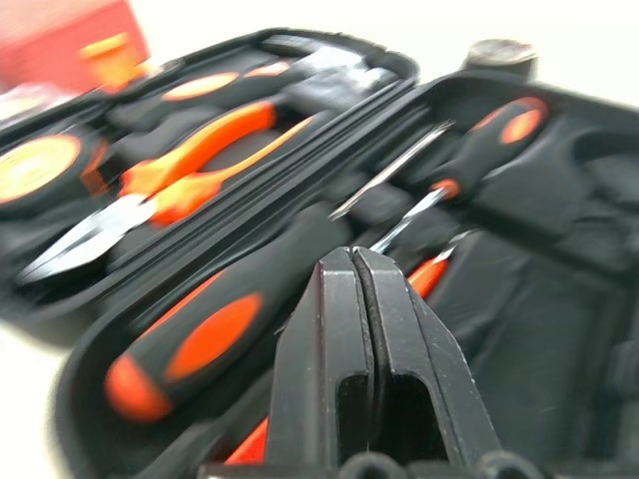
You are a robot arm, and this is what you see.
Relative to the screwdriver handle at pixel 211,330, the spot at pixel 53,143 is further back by 72 millimeters.
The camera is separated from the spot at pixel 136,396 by 109 millimeters.
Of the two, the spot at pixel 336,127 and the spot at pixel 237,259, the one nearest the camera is the spot at pixel 237,259.
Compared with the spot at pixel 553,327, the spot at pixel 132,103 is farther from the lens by 87 millimeters.
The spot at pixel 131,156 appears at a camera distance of 191 millimeters.
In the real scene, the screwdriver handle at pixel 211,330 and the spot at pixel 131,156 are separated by 117 millimeters, point to point.
